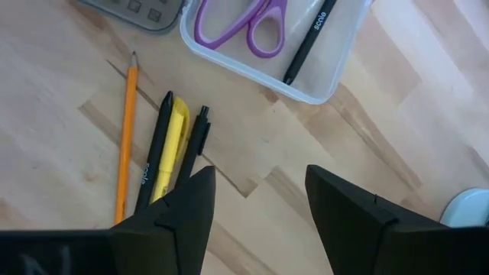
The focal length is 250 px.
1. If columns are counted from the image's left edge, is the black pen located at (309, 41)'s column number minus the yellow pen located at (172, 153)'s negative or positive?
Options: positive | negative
positive
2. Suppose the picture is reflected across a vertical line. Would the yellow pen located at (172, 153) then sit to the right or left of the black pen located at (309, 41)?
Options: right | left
right
